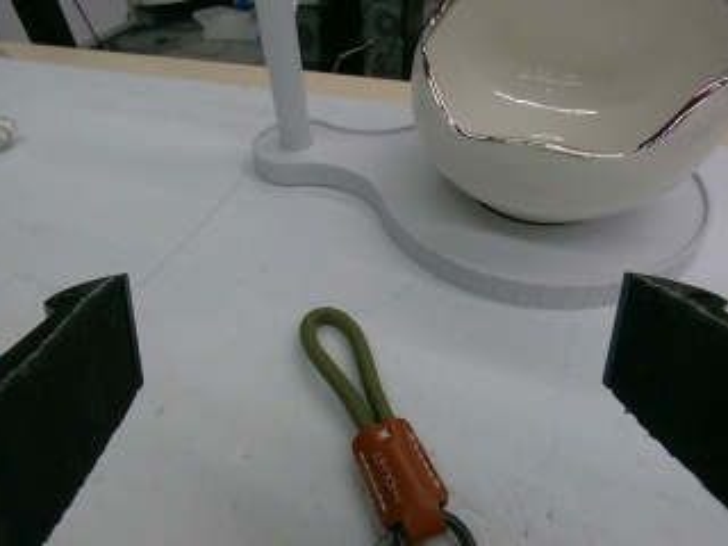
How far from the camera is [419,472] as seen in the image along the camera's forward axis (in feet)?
0.55

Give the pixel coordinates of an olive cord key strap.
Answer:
(344, 365)

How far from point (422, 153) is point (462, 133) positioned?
91 mm

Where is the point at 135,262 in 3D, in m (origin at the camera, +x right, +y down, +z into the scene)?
(-0.126, -0.006, 0.262)

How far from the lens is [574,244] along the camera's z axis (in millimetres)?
242

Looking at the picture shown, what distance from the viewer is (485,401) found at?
0.656ft

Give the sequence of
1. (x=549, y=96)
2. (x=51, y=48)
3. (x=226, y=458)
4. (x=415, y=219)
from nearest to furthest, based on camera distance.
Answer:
1. (x=226, y=458)
2. (x=415, y=219)
3. (x=549, y=96)
4. (x=51, y=48)

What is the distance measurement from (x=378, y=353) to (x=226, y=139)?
0.22m

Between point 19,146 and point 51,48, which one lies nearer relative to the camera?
point 19,146

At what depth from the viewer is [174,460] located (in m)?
0.18

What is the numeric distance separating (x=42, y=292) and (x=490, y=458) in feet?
0.77

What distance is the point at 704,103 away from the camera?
18.8 centimetres

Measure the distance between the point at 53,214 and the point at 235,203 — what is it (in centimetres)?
11.9

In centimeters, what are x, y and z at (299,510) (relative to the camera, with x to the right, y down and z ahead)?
(-2.3, 8.3, 17.1)

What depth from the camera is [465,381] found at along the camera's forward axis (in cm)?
20.7

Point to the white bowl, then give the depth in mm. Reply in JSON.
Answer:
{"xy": [581, 108], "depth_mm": 278}

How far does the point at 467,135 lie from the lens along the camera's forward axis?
0.21 m

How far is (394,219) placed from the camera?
0.26 metres

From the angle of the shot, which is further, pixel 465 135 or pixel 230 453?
pixel 465 135
